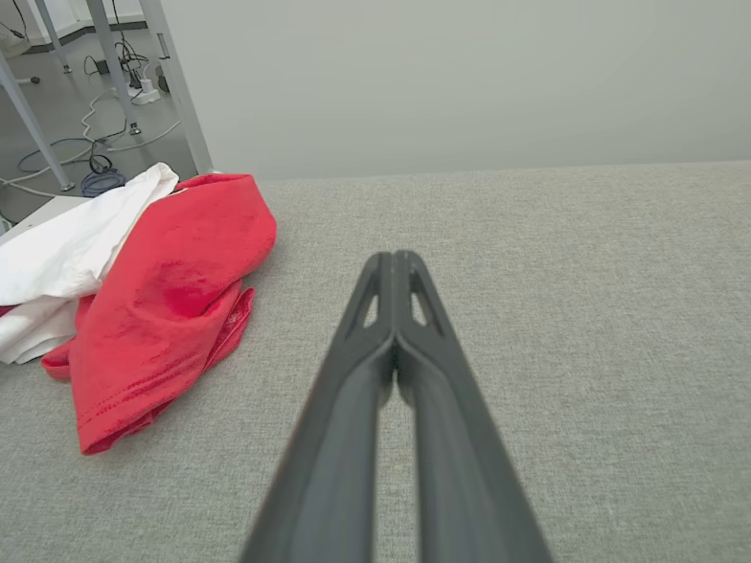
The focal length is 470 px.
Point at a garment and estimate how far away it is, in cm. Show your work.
Location: (169, 309)
Opposite edges: (78, 433), (256, 188)
Apparent size = √((256 − 78)² + (433 − 188)²) = 303 px
Physical size ≈ 18.6 cm
Distance = focal length × physical size ÷ apparent size = 470 × 18.6 ÷ 303 = 28.9 cm
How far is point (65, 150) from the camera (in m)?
1.486
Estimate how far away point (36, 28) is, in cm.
246.9
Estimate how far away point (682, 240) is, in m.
0.333
